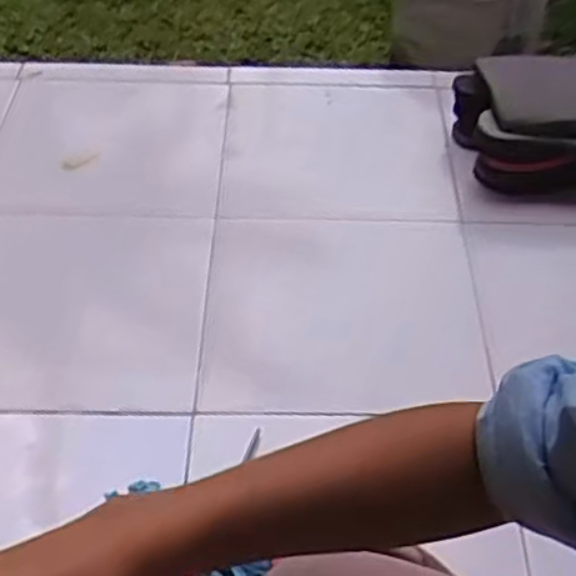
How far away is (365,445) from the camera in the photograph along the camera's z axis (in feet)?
1.272

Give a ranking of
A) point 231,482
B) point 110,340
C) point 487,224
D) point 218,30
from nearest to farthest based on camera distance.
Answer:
point 231,482 < point 487,224 < point 110,340 < point 218,30

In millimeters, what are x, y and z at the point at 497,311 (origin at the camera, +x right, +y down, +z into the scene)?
(351, 40, 1426)

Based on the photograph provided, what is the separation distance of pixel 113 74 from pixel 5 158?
33.9 centimetres

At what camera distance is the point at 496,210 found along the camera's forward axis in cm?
134.3

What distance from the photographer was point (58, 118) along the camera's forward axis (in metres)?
1.674

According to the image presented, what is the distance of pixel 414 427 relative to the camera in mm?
400

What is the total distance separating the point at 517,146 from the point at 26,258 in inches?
33.71

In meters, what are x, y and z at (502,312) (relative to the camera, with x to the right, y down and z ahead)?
(0.359, 0.042, 1.425)

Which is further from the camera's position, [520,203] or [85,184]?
[85,184]

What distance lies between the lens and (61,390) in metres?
1.827

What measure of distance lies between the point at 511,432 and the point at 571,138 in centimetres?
104.0

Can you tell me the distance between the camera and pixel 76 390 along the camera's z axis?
1831mm

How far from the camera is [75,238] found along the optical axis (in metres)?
1.504

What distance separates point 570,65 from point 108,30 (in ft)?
3.720

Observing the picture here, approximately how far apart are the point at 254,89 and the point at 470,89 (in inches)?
15.37

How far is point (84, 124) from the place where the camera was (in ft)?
5.606

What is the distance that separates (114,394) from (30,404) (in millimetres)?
178

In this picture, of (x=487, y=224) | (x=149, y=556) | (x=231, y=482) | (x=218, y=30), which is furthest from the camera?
(x=218, y=30)

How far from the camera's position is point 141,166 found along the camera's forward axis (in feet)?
5.866

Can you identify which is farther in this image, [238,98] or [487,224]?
[238,98]

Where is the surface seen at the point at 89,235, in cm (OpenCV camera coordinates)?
(-34.1, -8.9, 150.1)

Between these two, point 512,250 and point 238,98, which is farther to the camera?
point 238,98
